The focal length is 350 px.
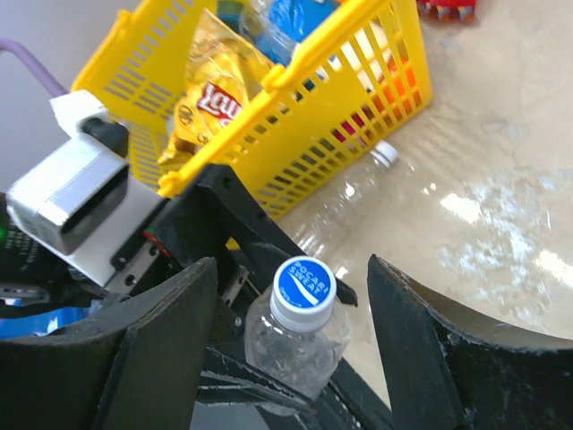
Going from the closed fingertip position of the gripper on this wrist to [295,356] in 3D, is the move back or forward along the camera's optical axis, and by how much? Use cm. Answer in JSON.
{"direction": "forward", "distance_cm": 3.7}

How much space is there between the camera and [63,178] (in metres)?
0.139

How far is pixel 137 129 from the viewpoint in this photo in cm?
59.4

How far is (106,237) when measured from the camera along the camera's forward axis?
17.9 cm

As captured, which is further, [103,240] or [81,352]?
[103,240]

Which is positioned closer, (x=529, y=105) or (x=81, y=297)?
(x=81, y=297)

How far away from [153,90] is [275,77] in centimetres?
37.8

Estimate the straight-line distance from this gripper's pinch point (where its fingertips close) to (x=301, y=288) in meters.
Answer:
0.020

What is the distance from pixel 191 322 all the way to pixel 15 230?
14.6 cm

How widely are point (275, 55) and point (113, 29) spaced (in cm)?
26.6

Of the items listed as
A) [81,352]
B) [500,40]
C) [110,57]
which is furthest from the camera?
[110,57]

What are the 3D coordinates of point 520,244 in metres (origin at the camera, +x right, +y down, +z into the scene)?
(0.247, 0.026, 0.379)

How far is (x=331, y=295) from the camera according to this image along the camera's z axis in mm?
162

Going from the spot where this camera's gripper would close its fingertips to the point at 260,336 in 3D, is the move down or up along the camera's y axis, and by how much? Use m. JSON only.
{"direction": "down", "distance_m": 0.046}

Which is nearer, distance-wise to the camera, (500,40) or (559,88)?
(559,88)

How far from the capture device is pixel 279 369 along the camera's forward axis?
0.191m

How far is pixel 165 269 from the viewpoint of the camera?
0.684 feet

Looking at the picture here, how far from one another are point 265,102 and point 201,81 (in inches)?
6.02

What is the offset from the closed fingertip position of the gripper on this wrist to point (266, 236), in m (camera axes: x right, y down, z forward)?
(-0.016, -0.008, 0.072)

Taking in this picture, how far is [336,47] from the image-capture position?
291 mm

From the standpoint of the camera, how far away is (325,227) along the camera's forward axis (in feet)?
1.696

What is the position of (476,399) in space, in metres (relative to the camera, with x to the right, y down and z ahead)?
(0.032, 0.032, 0.062)

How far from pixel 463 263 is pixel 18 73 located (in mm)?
674

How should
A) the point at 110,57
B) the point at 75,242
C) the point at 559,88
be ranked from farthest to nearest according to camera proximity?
1. the point at 110,57
2. the point at 559,88
3. the point at 75,242

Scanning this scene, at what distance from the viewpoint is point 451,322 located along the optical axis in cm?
7.9

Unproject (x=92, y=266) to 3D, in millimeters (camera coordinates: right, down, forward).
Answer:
(-100, 23, 173)

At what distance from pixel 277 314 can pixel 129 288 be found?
79 millimetres
